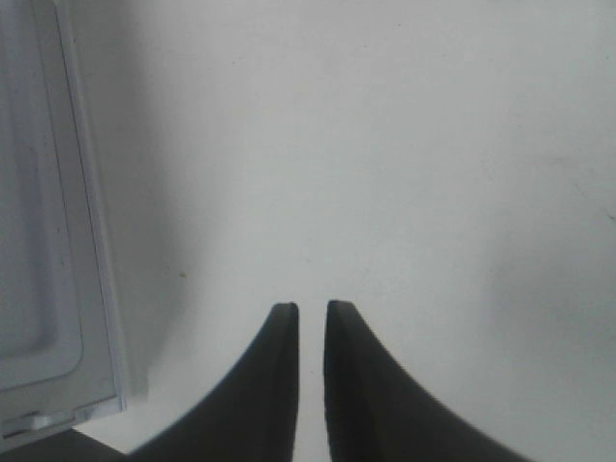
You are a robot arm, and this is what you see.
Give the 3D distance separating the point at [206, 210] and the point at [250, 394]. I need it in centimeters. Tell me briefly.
It comes to 25.5cm.

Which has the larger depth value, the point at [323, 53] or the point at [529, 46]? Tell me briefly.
The point at [323, 53].

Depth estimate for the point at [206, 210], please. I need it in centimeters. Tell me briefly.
Roughly 32.3cm from the viewpoint.

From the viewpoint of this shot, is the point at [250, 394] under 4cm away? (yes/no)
no

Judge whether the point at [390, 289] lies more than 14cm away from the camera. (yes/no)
yes

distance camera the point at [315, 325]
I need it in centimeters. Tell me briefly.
Close to 28.7cm.

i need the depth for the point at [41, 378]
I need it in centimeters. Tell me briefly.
Maybe 28.8cm.

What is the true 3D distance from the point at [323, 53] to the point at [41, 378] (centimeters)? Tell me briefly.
It comes to 25.5cm.

